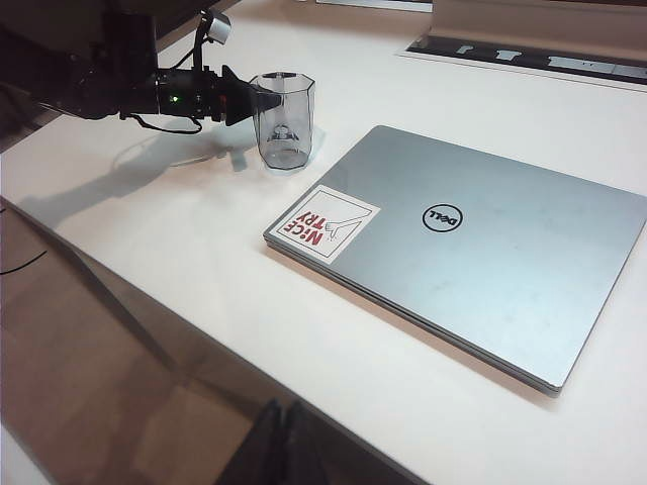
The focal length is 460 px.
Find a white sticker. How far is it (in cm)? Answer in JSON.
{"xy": [329, 219], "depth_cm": 50.6}
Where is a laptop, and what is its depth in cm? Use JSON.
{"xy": [499, 253], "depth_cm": 43.1}
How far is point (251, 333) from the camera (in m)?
0.45
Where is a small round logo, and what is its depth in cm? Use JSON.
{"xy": [443, 217], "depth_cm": 47.4}
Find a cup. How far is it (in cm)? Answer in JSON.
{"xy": [281, 95], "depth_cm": 52.3}
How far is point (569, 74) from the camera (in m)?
0.64
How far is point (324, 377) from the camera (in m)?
0.40
